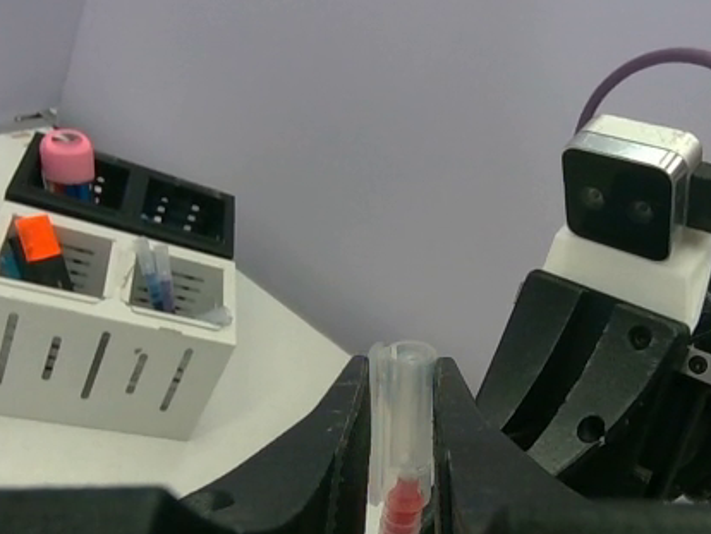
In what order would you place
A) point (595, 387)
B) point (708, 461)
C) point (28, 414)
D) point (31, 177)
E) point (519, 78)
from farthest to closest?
point (519, 78) → point (31, 177) → point (28, 414) → point (708, 461) → point (595, 387)

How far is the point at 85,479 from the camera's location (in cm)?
54.7

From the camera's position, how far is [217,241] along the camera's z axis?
2.111 feet

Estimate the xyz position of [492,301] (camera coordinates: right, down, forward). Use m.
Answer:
(0.156, 0.039, 0.753)

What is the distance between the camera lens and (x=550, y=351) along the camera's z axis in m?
0.21

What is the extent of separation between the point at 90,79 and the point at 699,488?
0.88 meters

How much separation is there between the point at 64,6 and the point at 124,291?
0.50m

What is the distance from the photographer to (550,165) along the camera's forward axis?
0.68 metres

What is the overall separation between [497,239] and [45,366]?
449 millimetres

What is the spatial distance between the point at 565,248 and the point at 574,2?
18.55 inches

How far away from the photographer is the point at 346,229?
814mm

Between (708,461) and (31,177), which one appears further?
(31,177)

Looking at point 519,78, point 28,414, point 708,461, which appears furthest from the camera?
point 519,78

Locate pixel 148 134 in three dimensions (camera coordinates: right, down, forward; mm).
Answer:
(-266, -171, 914)

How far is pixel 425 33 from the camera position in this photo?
2.298ft

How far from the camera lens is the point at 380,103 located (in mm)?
747

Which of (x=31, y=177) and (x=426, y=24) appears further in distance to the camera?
(x=426, y=24)

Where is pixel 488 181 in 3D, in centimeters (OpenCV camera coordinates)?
(14.4, -9.2, 71.3)

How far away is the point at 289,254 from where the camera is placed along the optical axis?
865 millimetres

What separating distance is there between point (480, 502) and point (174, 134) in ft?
2.88

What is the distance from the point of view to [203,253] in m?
0.62

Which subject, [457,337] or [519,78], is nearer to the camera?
[519,78]

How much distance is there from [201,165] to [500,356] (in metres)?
0.73
